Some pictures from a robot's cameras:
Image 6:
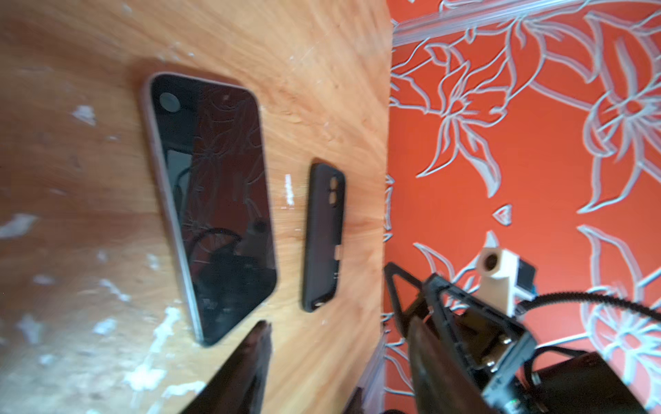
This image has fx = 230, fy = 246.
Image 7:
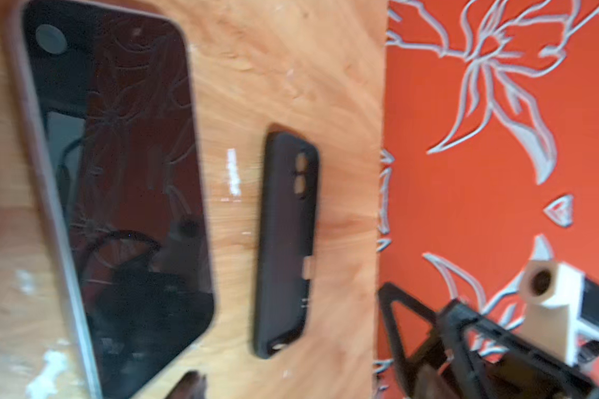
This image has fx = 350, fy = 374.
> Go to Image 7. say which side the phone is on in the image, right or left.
Left.
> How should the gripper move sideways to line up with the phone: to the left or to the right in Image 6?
Left.
